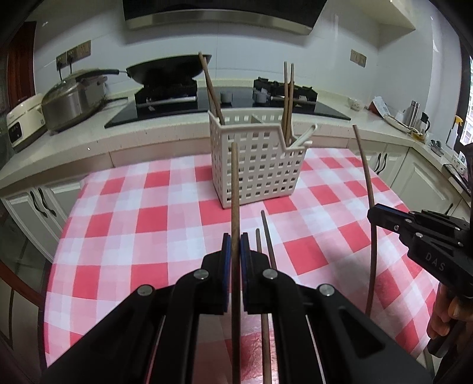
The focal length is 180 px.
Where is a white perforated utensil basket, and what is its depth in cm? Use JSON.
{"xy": [257, 168], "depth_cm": 27.3}
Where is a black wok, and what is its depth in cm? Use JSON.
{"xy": [168, 69], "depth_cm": 42.4}
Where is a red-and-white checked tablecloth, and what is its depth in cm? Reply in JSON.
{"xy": [154, 213], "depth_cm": 29.7}
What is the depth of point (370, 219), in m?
0.151
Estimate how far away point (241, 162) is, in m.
0.256
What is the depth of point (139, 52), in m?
0.595
